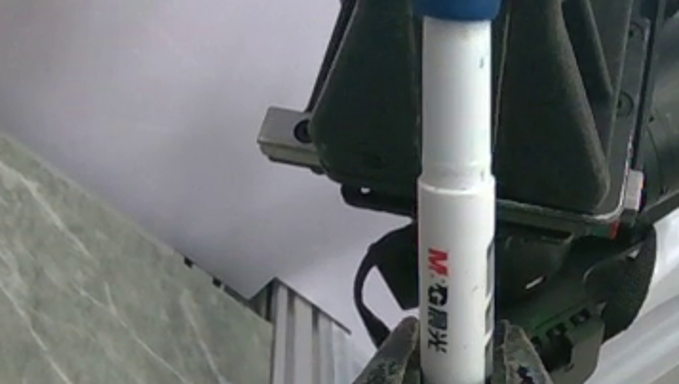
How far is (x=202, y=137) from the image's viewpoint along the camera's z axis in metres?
0.70

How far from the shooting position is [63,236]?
0.59 metres

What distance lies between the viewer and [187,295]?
0.65 metres

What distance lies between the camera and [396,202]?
0.17 m

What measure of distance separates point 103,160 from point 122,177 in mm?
20

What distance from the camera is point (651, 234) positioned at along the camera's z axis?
299 millimetres

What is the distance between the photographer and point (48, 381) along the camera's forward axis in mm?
487

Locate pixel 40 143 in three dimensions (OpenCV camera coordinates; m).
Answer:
(-0.226, -0.036, 0.697)

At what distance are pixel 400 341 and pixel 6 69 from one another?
24.00 inches

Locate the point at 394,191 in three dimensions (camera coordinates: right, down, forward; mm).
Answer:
(11, 0, 159)

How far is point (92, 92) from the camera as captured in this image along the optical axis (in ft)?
2.23

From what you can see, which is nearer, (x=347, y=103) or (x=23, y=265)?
(x=347, y=103)

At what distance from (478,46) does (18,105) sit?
64.3 centimetres

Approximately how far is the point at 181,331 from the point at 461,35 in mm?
543

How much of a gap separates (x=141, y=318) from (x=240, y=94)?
0.20m

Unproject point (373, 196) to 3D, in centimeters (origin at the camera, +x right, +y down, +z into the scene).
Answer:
(0.8, 0.1, 17.1)

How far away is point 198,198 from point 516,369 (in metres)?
0.63

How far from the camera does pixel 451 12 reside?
0.302 ft

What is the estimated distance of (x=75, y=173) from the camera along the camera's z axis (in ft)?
2.33
